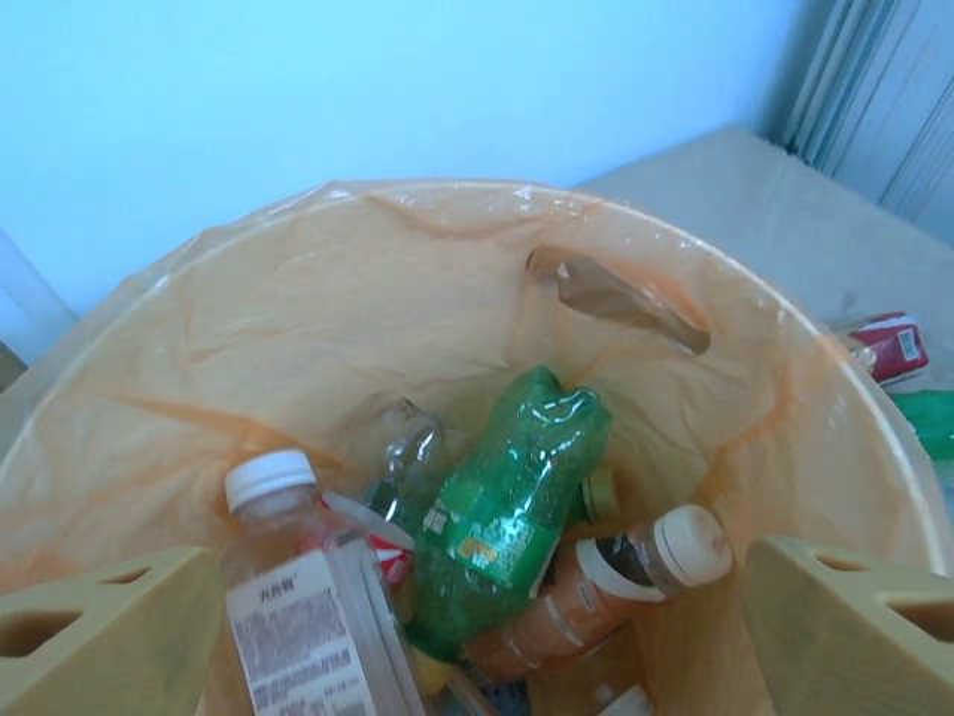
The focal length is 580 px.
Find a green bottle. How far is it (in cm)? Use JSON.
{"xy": [485, 545], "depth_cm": 25.8}
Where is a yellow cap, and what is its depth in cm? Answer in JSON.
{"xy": [601, 488], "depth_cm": 32.0}
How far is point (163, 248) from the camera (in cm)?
55.0
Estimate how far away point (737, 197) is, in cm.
71.4
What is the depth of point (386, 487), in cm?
31.8
